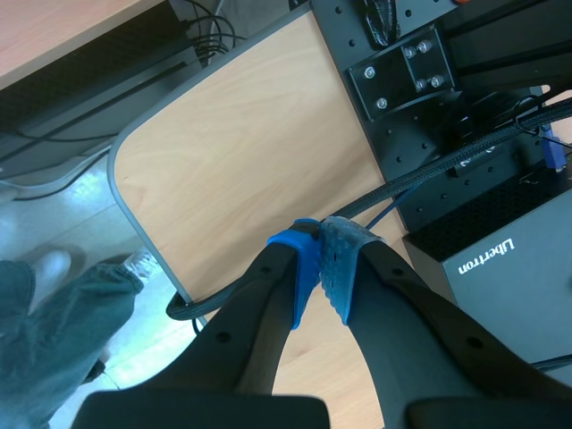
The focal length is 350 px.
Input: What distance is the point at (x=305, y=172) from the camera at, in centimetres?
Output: I'd say 34.7 centimetres.
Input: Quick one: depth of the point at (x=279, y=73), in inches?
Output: I'd say 12.6 inches.
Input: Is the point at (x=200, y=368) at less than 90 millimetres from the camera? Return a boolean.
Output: True
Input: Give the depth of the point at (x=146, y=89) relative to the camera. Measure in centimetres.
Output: About 52.5 centimetres.
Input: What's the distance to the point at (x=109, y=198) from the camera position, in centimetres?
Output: That's 103.3 centimetres.
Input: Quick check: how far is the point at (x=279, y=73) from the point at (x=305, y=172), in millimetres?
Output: About 95 millimetres apart.
